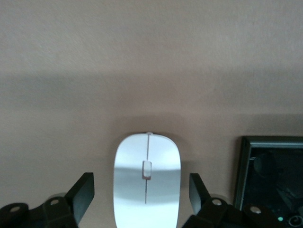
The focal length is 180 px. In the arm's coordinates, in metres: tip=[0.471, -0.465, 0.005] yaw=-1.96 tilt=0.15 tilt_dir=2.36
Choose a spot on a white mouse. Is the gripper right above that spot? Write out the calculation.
White mouse: at (147, 183)
Going straight down, the gripper lands at: (141, 185)
Error right in the picture ≈ 0.007 m
Error up in the picture ≈ 0.009 m
Picture right, in the arm's axes = (cos(yaw), sin(yaw)) = (cos(-1.96), sin(-1.96)) = (-0.379, -0.925)
Picture up, in the arm's axes = (-sin(yaw), cos(yaw)) = (0.925, -0.379)
Move = error right × picture right + error up × picture up = 0.007 × (-0.379, -0.925) + 0.009 × (0.925, -0.379) = (0.006, -0.010) m
Goal = tip + move = (0.471, -0.465) + (0.006, -0.010) = (0.477, -0.475) m
Distance to move = √(0.006² + (-0.010)²) = 0.012 m
Lined up (within 0.02 m)? 0.012 < 0.02, so yes
